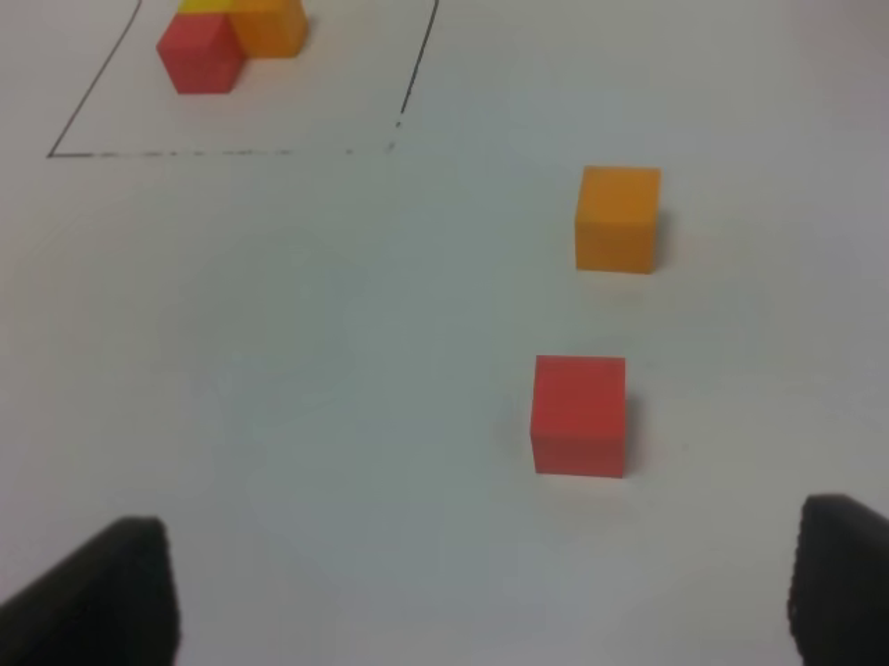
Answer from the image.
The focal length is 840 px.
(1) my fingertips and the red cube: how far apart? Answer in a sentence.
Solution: The red cube is 10 inches away.
